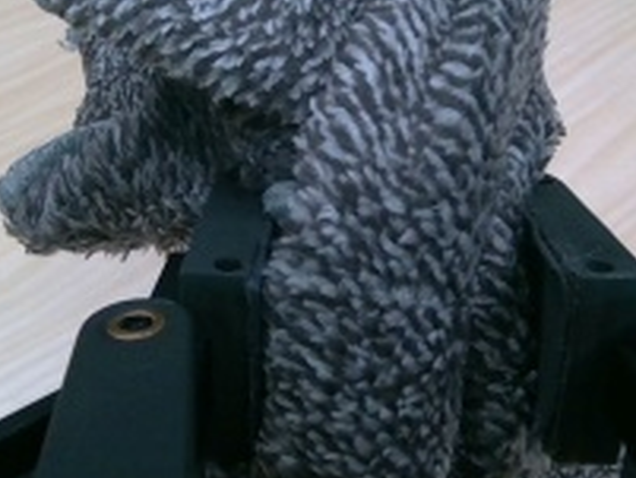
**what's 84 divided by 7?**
12

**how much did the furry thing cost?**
can't tell from a photo

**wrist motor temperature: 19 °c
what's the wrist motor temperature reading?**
19 °c

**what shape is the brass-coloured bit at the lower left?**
a round ring

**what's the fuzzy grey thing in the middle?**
looks like a plush toy

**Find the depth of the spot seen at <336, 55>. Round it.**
7 centimeters.

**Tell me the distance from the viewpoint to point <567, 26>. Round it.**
33 centimeters.

